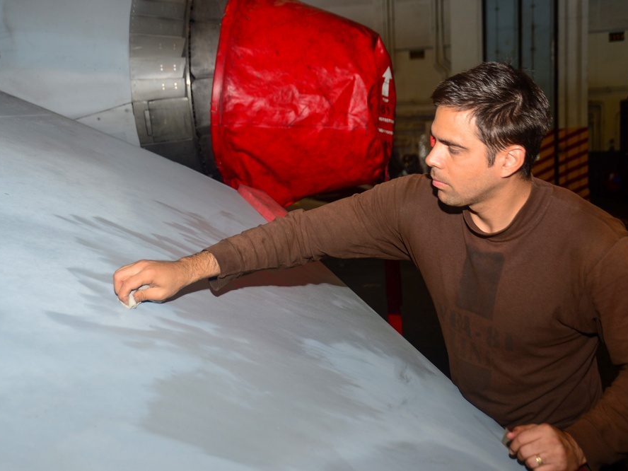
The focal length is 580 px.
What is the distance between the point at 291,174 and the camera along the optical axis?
2209 millimetres

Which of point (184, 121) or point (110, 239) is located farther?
point (184, 121)

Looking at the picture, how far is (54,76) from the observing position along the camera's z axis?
76.8 inches

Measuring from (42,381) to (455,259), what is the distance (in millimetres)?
877

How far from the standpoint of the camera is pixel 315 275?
70.0 inches

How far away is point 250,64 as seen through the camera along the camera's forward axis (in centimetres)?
205

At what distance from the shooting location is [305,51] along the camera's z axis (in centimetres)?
209

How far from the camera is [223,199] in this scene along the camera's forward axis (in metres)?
1.95

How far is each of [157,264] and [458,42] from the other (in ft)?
25.5

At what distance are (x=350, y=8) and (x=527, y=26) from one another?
3329mm

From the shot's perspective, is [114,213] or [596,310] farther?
[114,213]

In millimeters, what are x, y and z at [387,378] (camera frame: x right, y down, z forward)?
(144, 278, 1139)

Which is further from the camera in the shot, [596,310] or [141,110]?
[141,110]

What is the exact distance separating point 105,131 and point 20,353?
1.49 metres

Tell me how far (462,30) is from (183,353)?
798cm

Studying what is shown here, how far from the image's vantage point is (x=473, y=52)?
7884mm

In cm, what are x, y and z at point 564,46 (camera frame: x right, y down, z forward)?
(321, -242, 748)

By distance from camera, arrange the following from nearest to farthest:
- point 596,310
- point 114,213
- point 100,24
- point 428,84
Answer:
point 596,310
point 114,213
point 100,24
point 428,84

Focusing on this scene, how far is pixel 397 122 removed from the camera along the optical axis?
979 centimetres

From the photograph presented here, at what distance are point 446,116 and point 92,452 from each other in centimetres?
87

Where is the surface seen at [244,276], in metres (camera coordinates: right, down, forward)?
(-0.17, 0.10, 1.44)

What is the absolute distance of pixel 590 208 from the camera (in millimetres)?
1161

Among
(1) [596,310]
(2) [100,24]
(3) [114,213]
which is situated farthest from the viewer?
(2) [100,24]
